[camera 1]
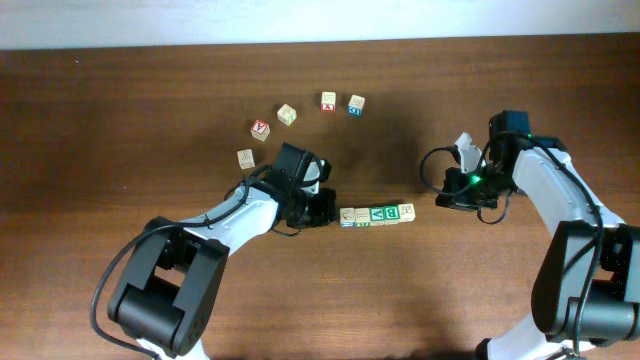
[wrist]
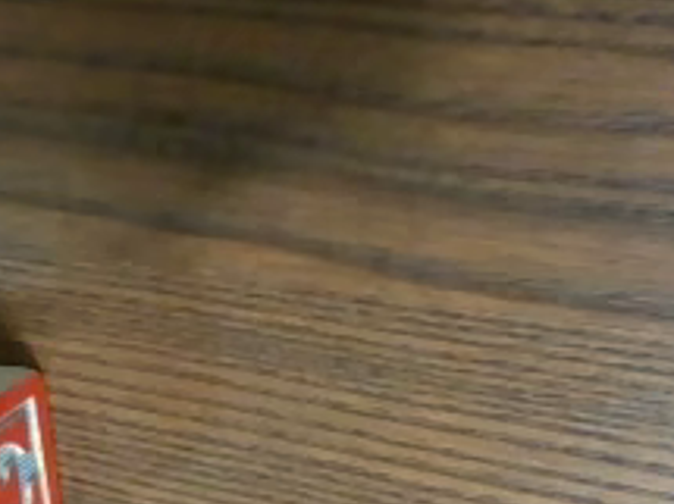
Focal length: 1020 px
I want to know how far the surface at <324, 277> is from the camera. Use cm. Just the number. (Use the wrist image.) 13.3
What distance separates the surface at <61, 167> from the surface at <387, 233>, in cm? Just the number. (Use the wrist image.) 4.6
